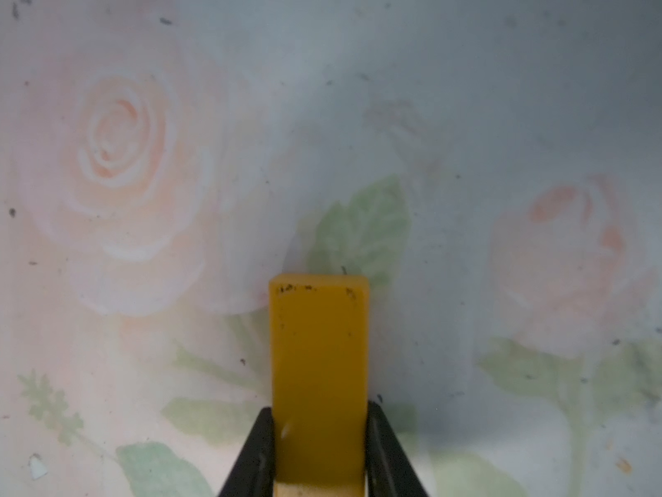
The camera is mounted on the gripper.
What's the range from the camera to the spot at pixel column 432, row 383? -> Its depth is about 3.7 in.
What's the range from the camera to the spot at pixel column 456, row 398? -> Its depth is about 3.7 in.
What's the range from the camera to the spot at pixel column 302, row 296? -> Its depth is about 3.0 in.
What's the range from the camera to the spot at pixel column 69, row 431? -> Its depth is about 4.4 in.
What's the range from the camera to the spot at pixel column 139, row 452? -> Its depth is about 4.3 in.
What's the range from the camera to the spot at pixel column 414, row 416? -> Its depth is about 3.8 in.
